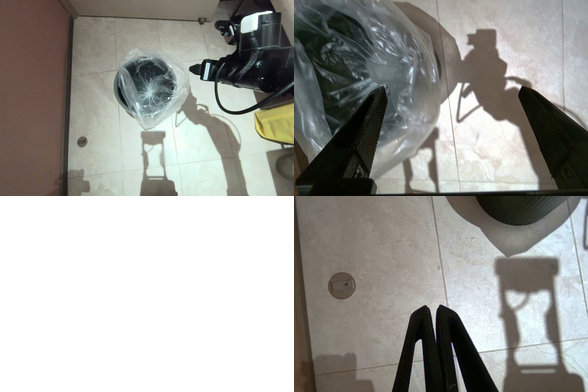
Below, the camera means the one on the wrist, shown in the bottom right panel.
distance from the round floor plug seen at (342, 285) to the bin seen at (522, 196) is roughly 39.3 centimetres
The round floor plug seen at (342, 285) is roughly 5.8 centimetres across.
